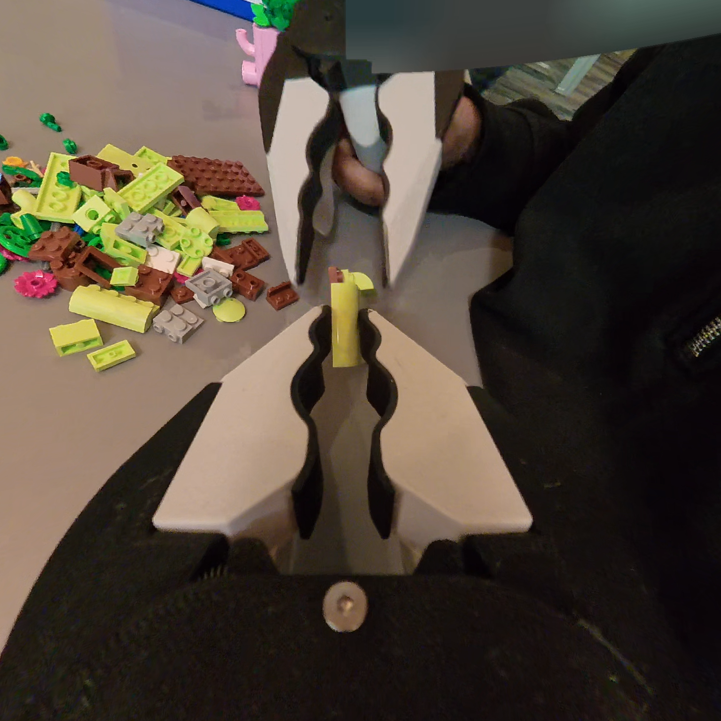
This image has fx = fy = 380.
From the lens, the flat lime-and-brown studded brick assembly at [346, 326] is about 14 cm away.
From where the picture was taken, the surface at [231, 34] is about 35 cm away.
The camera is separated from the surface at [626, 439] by 17 cm.
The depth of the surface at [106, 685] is 4 cm.
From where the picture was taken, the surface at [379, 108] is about 17 cm away.
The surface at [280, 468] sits 7 cm from the camera.
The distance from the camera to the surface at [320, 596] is 5 cm.
